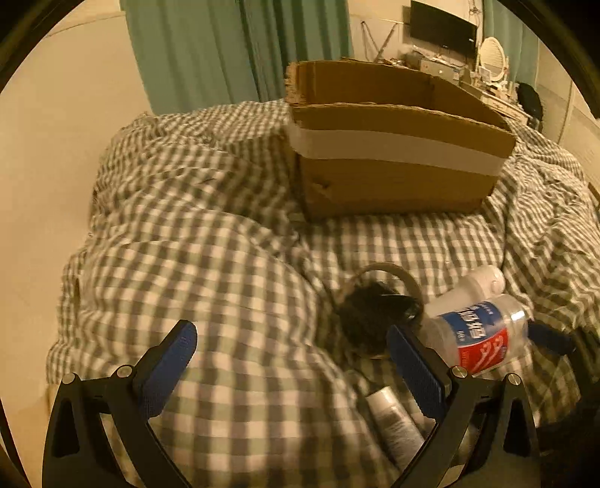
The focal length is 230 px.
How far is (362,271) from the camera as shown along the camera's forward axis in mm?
224

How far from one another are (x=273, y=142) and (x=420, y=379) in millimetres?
391

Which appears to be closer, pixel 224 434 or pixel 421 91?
pixel 224 434

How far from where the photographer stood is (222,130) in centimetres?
42.9

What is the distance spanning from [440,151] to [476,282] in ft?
0.437

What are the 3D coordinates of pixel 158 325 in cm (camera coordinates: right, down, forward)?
(-8.1, 4.2, 12.1)

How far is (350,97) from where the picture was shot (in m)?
0.329

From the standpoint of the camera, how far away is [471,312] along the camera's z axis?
13.5 centimetres

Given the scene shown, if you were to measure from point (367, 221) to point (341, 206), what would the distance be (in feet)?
0.133

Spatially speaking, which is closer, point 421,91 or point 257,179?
point 257,179

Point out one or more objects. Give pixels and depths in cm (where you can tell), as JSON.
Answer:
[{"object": "open cardboard box", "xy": [393, 151], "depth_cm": 18.2}, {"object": "monitor", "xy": [442, 23]}, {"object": "white tube", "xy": [393, 420], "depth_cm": 12.6}, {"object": "clear tape ring", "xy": [375, 311]}, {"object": "cream wall", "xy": [56, 169]}, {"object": "bedcover", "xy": [206, 262], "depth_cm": 17.7}]

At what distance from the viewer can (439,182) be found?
0.693 feet

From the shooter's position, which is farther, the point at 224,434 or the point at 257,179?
the point at 257,179

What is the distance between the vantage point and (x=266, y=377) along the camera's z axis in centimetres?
11.9

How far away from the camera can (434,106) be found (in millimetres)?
300

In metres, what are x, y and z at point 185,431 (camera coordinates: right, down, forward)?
(-0.053, 0.088, 0.083)

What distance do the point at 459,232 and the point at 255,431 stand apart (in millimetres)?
310

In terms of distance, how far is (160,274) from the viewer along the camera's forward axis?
0.504 feet
